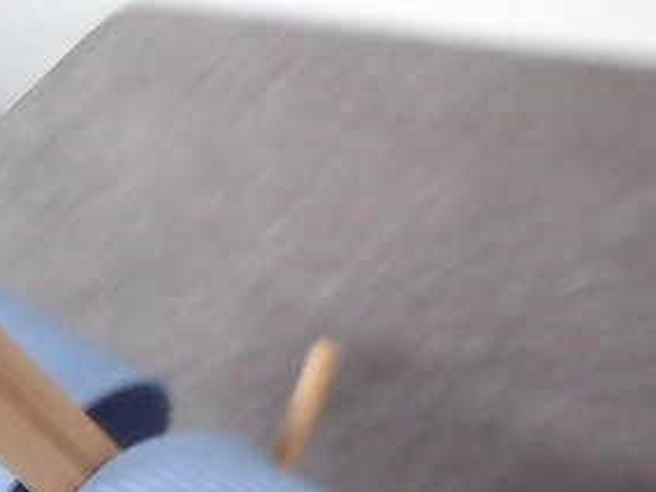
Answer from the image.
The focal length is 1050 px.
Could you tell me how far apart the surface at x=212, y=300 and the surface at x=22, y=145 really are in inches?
13.8
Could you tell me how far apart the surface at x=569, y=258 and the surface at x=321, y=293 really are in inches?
6.0
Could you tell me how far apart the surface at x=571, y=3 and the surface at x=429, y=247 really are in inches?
7.3
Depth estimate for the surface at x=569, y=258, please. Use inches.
22.7
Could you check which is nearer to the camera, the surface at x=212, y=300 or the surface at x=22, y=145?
surface at x=212, y=300
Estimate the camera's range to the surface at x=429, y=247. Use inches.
24.8
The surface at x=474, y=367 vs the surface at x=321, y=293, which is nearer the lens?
surface at x=474, y=367
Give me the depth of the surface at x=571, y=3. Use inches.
26.3
